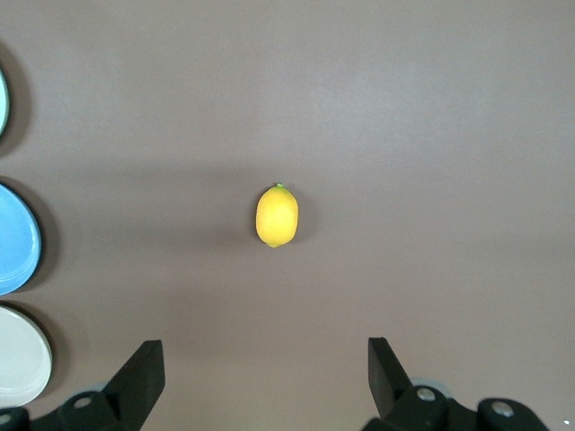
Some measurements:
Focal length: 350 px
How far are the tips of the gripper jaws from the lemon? About 0.318 m.
